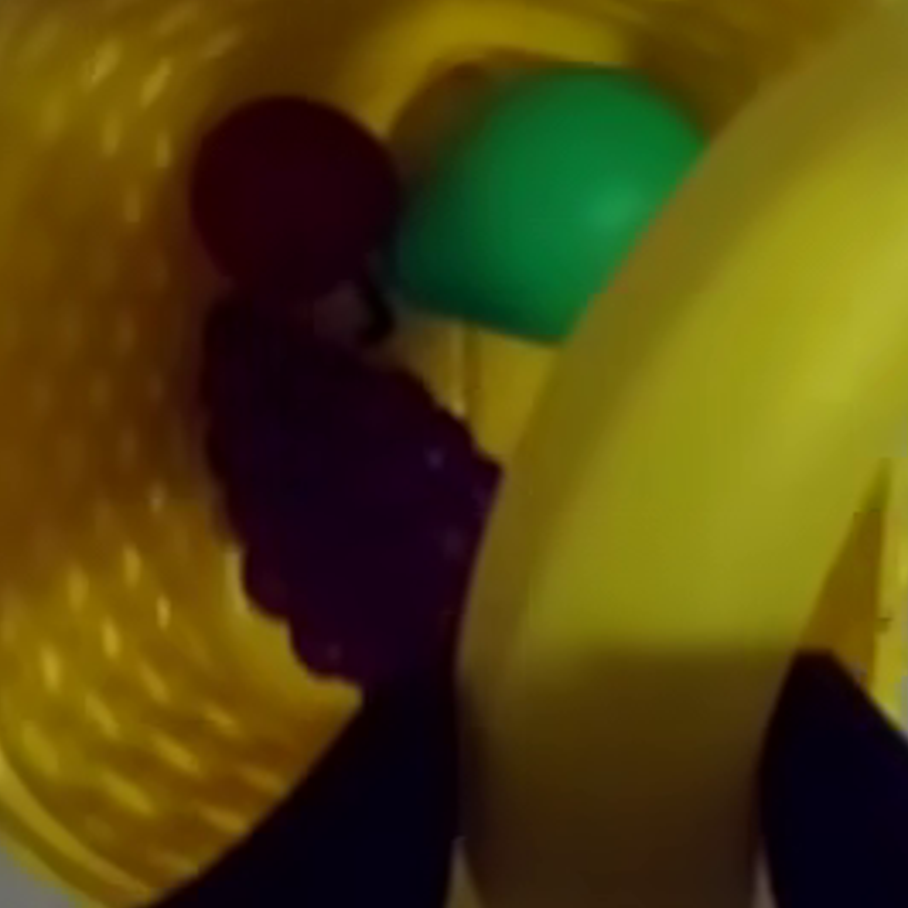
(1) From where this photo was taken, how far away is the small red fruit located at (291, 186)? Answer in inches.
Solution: About 11.8 in
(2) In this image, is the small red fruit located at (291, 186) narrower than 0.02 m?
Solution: No
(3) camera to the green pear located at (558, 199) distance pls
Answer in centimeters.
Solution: About 28.8 cm
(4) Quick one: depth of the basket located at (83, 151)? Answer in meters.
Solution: About 0.280 m
